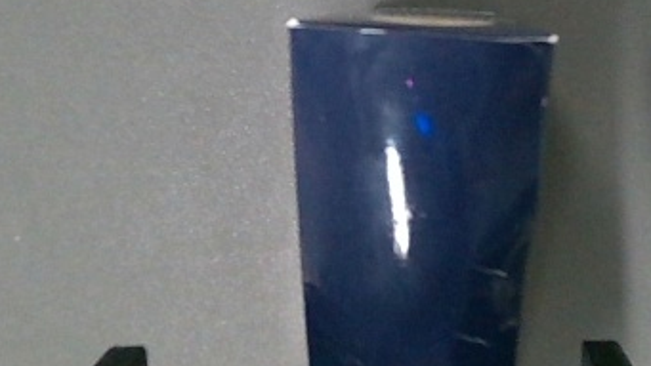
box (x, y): (420, 288)
